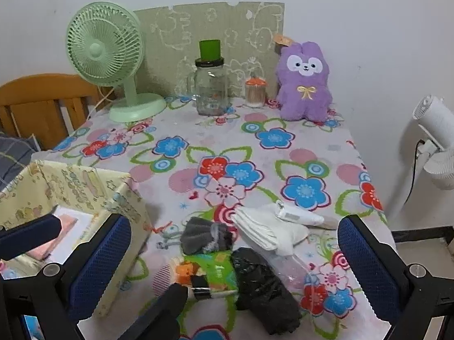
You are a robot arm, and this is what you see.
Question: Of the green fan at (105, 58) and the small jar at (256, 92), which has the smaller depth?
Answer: the green fan

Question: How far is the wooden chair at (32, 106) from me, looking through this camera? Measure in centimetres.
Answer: ~83.3 cm

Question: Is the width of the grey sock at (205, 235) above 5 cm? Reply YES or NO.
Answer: YES

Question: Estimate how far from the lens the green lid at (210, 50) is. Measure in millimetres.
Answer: ~560 mm

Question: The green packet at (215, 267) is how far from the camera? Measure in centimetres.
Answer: ~24.9 cm

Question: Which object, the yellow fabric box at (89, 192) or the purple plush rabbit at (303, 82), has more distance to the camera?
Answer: the purple plush rabbit

